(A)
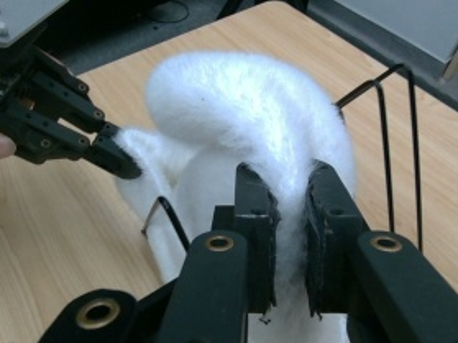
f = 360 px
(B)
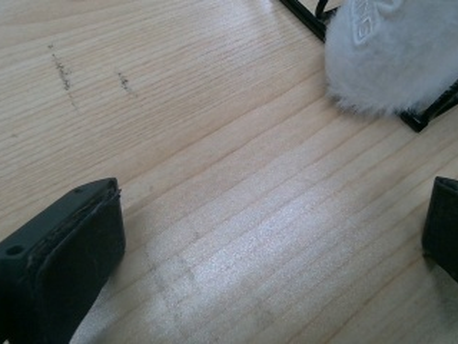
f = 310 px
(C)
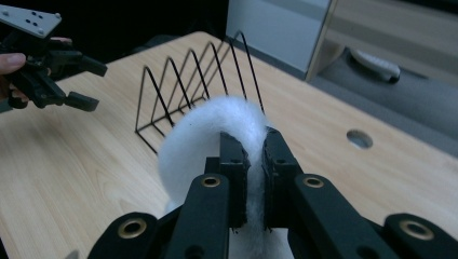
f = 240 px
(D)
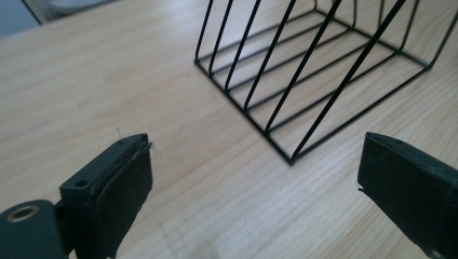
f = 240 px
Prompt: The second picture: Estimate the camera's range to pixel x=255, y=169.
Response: 0.109 meters

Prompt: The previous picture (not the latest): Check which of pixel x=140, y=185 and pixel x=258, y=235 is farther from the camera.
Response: pixel x=140, y=185

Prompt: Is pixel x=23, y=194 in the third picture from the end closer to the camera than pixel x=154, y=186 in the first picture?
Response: yes

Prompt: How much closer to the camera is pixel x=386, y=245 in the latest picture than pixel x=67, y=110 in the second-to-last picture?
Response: 0.309 meters

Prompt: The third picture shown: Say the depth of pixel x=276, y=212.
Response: 0.081 meters

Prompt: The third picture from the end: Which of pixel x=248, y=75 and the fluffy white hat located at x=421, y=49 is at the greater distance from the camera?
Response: pixel x=248, y=75

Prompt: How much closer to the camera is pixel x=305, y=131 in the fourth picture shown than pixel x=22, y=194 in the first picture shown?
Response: 0.160 meters

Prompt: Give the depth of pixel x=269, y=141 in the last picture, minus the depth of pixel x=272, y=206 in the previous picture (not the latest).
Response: 0.117 meters

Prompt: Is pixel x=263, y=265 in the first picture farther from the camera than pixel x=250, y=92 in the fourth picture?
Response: no

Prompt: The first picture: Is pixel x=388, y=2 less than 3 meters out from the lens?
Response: yes

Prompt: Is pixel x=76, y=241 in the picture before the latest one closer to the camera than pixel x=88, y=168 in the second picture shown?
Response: no

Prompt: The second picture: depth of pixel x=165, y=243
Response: 0.100 meters

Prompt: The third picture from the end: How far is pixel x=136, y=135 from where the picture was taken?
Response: 0.118 meters

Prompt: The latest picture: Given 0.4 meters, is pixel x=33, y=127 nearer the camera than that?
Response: yes

